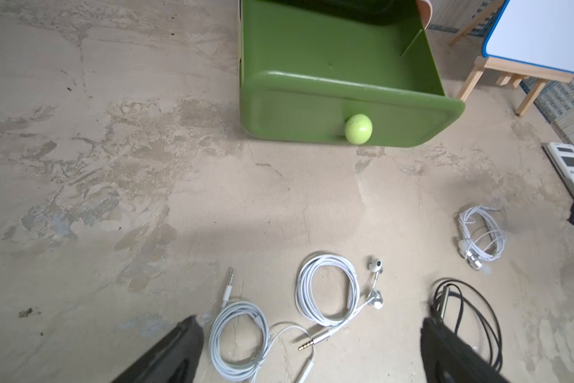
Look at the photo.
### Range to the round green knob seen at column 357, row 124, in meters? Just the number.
0.189

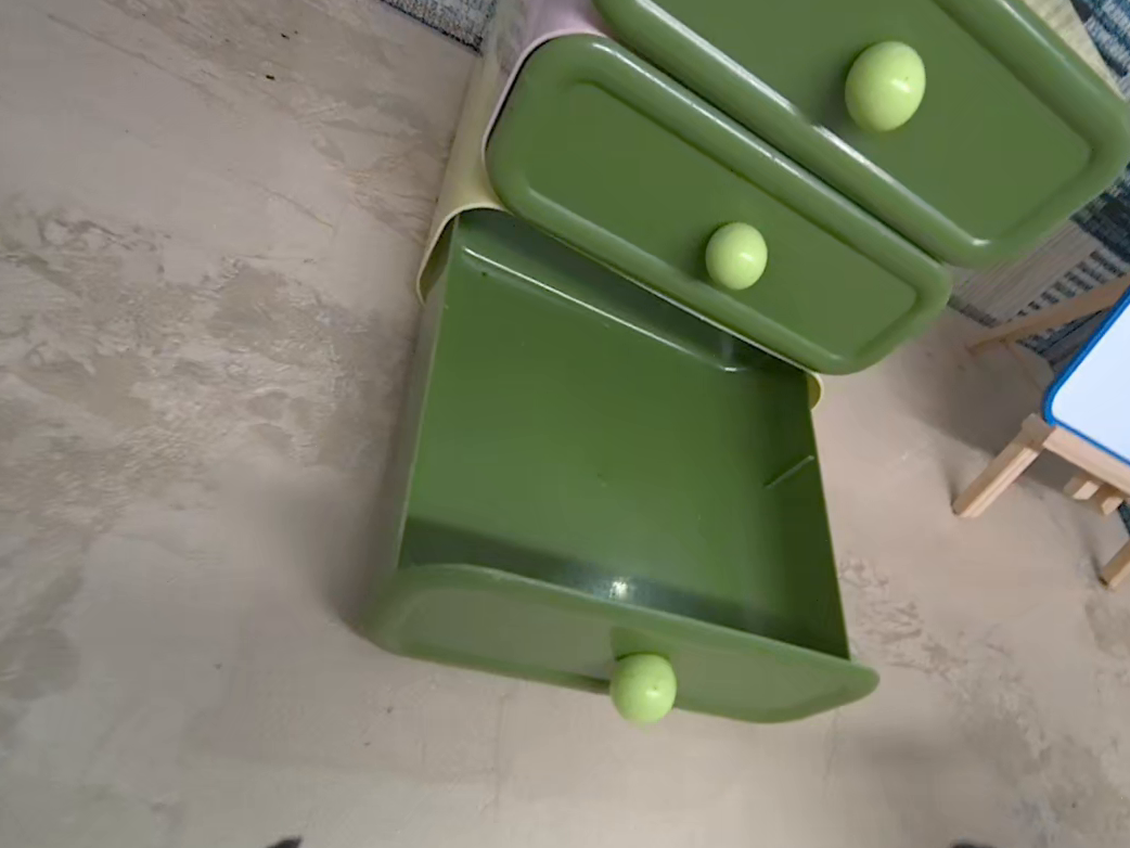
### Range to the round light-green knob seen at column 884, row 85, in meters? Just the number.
0.215

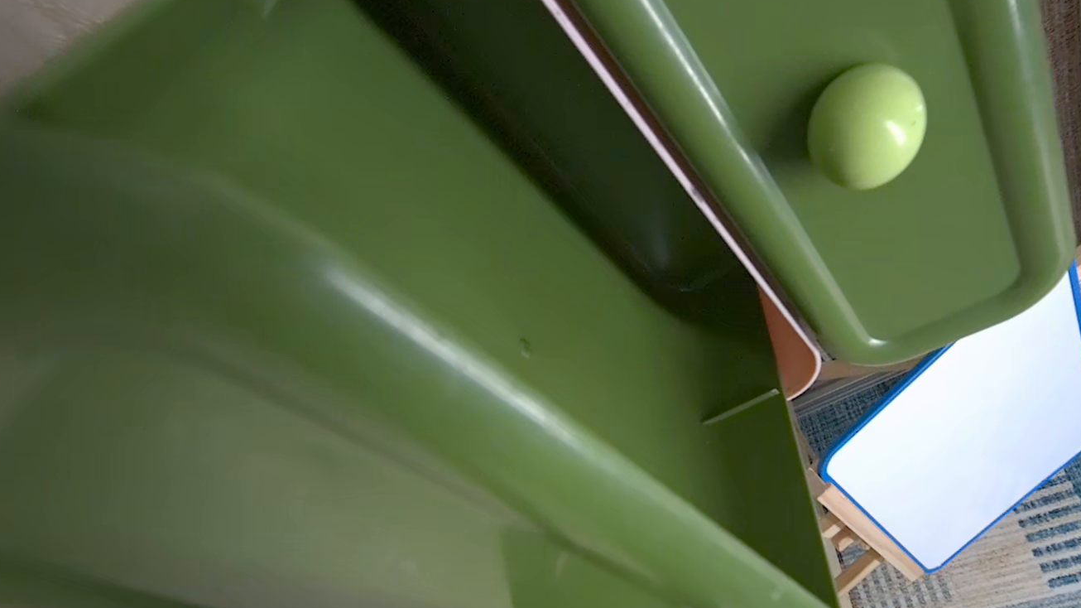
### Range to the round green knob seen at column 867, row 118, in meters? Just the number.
0.113

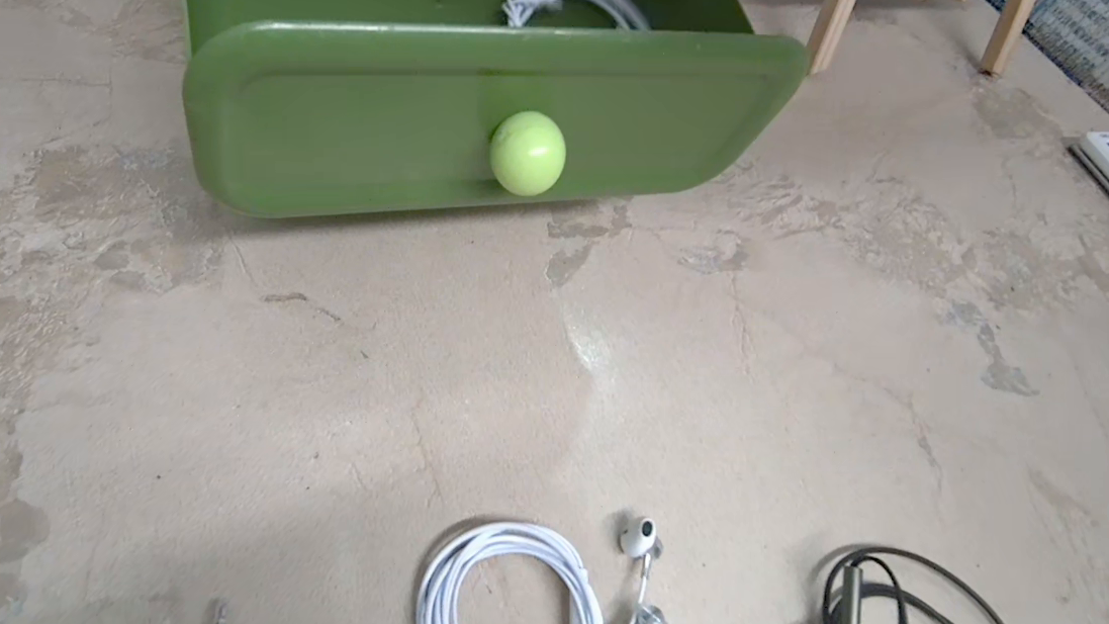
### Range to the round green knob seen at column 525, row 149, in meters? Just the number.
0.202

